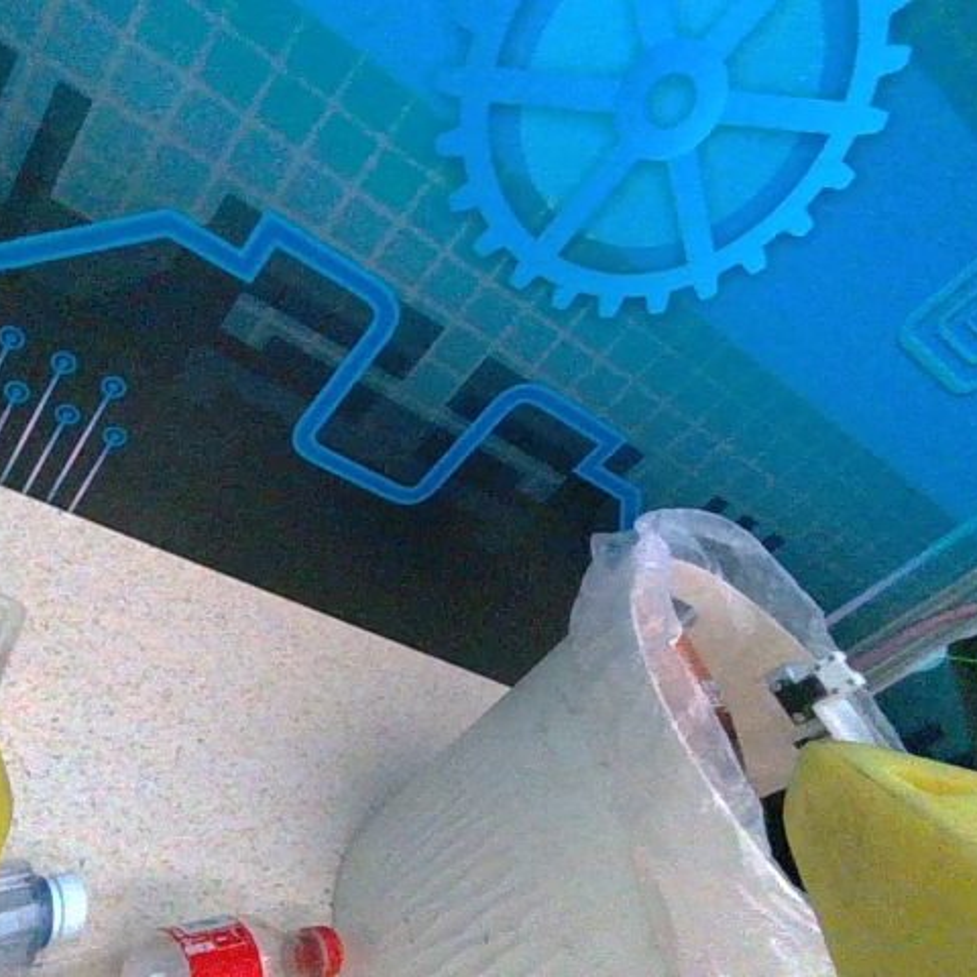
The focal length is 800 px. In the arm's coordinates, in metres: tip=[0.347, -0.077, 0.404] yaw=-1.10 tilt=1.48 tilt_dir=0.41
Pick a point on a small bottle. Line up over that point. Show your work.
Small bottle: pixel (210, 947)
Where the gripper would land: below the image
Offset right in the image ≈ 0.125 m
Offset up in the image ≈ 0.145 m
Image right, in the arm's axes = (cos(yaw), sin(yaw)) = (cos(-1.10), sin(-1.10)) = (0.454, -0.891)
Image up, in the arm's axes = (-sin(yaw), cos(yaw)) = (0.891, 0.454)
Move = offset right * image right + offset up * image up = 0.125 * (0.454, -0.891) + 0.145 * (0.891, 0.454) = (0.186, -0.046) m
New position = tip + move = (0.347, -0.077) + (0.186, -0.046) = (0.533, -0.123) m
Length of the move = sqrt(0.186^2 + (-0.046)^2) = 0.192 m
Lined up before moving (within 0.02 m)? 0.192 >= 0.02, so no
